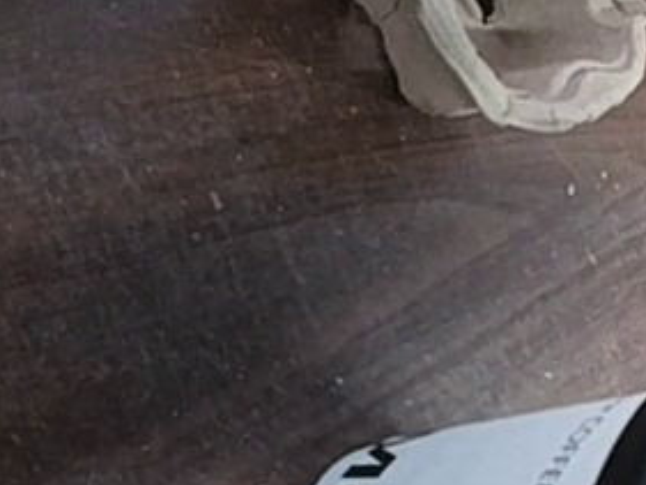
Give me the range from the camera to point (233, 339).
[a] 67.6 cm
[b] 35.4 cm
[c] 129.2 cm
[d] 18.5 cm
d
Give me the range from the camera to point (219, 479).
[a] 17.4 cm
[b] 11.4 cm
a
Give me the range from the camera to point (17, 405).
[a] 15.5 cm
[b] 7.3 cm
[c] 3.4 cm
a
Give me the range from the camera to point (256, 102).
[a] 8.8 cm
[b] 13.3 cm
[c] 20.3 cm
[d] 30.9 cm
c
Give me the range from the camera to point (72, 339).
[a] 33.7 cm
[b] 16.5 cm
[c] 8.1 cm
b
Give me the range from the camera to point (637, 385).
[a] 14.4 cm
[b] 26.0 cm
b
